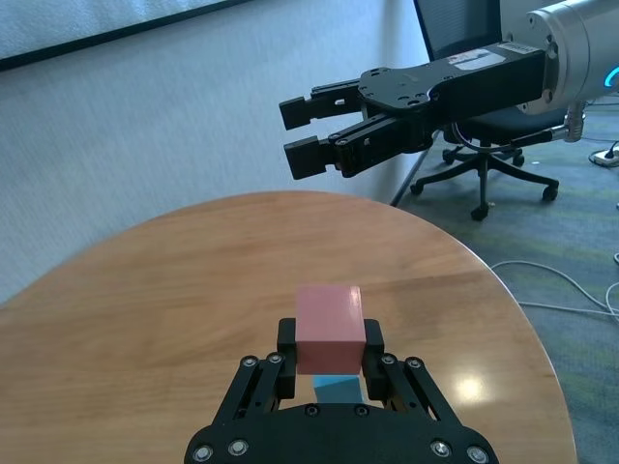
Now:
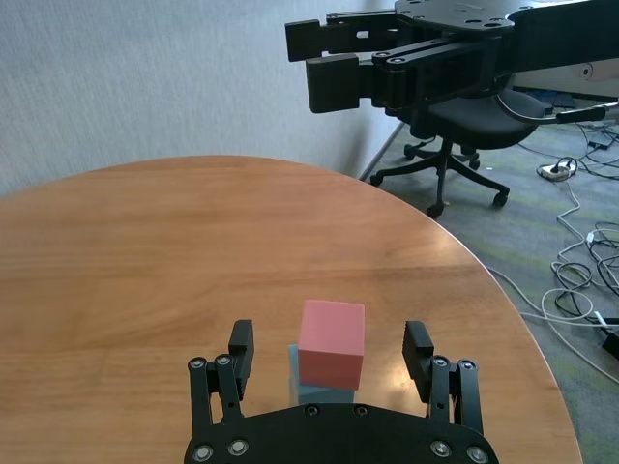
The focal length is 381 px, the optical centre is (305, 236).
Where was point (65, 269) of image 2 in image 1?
[137, 304]
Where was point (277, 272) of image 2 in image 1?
hidden
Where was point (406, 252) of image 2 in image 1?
[419, 264]
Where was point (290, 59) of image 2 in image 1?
[287, 127]
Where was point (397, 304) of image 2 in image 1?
[409, 311]
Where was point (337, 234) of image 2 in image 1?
[357, 254]
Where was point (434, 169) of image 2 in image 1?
[475, 171]
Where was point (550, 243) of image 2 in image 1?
[611, 233]
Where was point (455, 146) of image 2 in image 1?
[493, 146]
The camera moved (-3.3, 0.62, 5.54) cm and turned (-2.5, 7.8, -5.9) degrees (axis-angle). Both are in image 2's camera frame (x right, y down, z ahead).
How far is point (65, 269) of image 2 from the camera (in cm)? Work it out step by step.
Same point in image 1: (137, 304)
Lens distortion: small
Without the rotation = (137, 304) rotated by (2.5, -7.8, 5.9) degrees = (66, 270)
Disparity in x = 66 − 65 = 1 px, too small to triangulate
Depth by eye ≈ 34.4 cm
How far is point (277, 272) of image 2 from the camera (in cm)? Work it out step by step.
Same point in image 1: hidden, so can't triangulate
Depth by eye ≈ 33.9 cm
